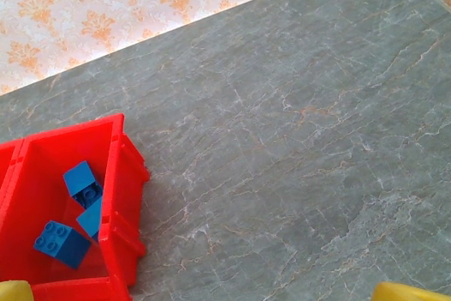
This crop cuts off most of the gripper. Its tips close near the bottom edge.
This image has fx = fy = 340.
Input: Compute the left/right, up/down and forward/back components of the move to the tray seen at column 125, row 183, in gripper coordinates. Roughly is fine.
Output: You'd move 8 cm to the left, 9 cm down and 23 cm forward.
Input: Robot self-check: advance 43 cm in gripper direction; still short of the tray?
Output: no
